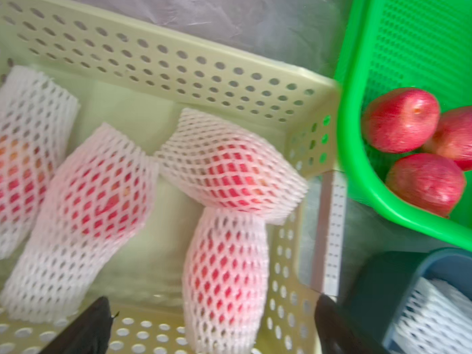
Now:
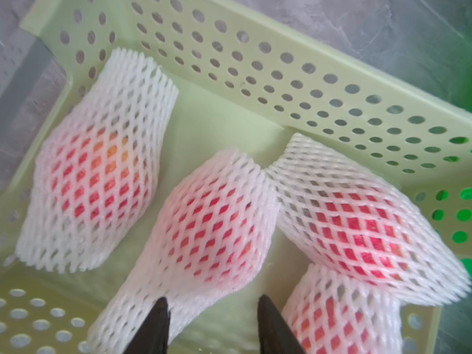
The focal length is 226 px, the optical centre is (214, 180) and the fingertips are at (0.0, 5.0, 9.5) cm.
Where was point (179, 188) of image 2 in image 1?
[61, 170]
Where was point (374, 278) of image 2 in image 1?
[241, 206]
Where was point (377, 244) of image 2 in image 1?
[237, 180]
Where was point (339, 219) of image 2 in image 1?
[212, 168]
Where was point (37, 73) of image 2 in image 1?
out of view
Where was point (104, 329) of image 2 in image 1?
[17, 292]
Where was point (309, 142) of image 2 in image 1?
[193, 114]
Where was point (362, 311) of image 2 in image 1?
[230, 231]
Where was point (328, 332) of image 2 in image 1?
[208, 253]
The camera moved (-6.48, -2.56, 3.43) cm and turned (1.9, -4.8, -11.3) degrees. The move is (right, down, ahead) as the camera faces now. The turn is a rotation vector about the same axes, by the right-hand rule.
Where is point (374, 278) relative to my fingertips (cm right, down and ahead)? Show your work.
Same point in image 1: (241, 206)
Lens distortion: small
Without the rotation = (241, 206) rotated by (-1.9, 4.8, 11.3) degrees = (254, 221)
Shift in x = 254 − 374 = -120 px
Pixels from centre = 254 − 214 = 40 px
Depth = (focal length × move right − pixels from centre × move ahead) / shift = (226 × (-6.48) − 40 × 3.43) / (-120) = (-1464.48 − 137.2) / (-120) = -1601.68 / (-120) = 13.3 cm
Right of the camera ≈ 9.4 cm
Down from the camera ≈ 5.4 cm
From the fingertips = (right, down, depth) − fingertips = (9.4, 5.4, 13.3) − (0.0, 5.0, 9.5) = (9.4, 0.4, 3.8) cm
If I closed now, would that point be between the fingertips? no
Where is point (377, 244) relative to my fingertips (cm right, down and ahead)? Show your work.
Same point in image 1: (237, 180)
Lens distortion: small
Without the rotation = (237, 180) rotated by (-1.9, 4.8, 11.3) degrees = (255, 194)
Shift in x = 255 − 377 = -122 px
Pixels from centre = 255 − 214 = 41 px
Depth = (focal length × move right − pixels from centre × move ahead) / shift = (226 × (-6.48) − 41 × 3.43) / (-122) = (-1464.48 − 140.63) / (-122) = -1605.11 / (-122) = 13.2 cm
Right of the camera ≈ 9.6 cm
Down from the camera ≈ 3.4 cm
From the fingertips = (right, down, depth) − fingertips = (9.6, 3.4, 13.2) − (0.0, 5.0, 9.5) = (9.6, -1.6, 3.7) cm
If I closed now, would that point be between the fingertips? no
